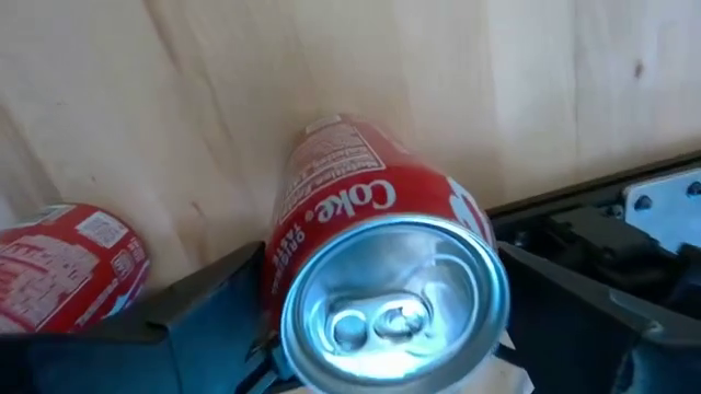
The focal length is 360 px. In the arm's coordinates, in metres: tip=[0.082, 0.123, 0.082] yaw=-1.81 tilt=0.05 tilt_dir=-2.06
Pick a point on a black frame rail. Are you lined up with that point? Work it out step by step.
Black frame rail: at (559, 200)
Where the gripper would land: (384, 258)
Offset right in the image ≈ 0.110 m
Offset up in the image ≈ -0.016 m, after correcting for the viewing angle (in raw pixels, the point is above the landing spot)
Image right, in the arm's axes = (cos(yaw), sin(yaw)) = (cos(-1.81), sin(-1.81)) = (-0.237, -0.972)
Image up, in the arm's axes = (-sin(yaw), cos(yaw)) = (0.972, -0.237)
Move = offset right · image right + offset up · image up = 0.110 · (-0.237, -0.972) + (-0.016) · (0.972, -0.237) = (-0.042, -0.103) m
Target = tip + move = (0.082, 0.123) + (-0.042, -0.103) = (0.040, 0.020) m
Length of the move = √((-0.042)² + (-0.103)²) = 0.111 m
Lined up (within 0.02 m)? 0.111 ≥ 0.02, so no
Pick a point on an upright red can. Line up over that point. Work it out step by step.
Upright red can: at (386, 287)
Where the gripper would land: (384, 258)
Offset right in the image ≈ -0.004 m
Offset up in the image ≈ 0.007 m, after correcting for the viewing angle (in raw pixels, the point is below the landing spot)
Image right, in the arm's axes = (cos(yaw), sin(yaw)) = (cos(-1.81), sin(-1.81)) = (-0.237, -0.972)
Image up, in the arm's axes = (-sin(yaw), cos(yaw)) = (0.972, -0.237)
Move = offset right · image right + offset up · image up = -0.004 · (-0.237, -0.972) + 0.007 · (0.972, -0.237) = (0.008, 0.002) m
Target = tip + move = (0.082, 0.123) + (0.008, 0.002) = (0.090, 0.125) m
Length of the move = √(0.008² + 0.002²) = 0.008 m
Already lined up (within 0.02 m)? 0.008 < 0.02, so yes
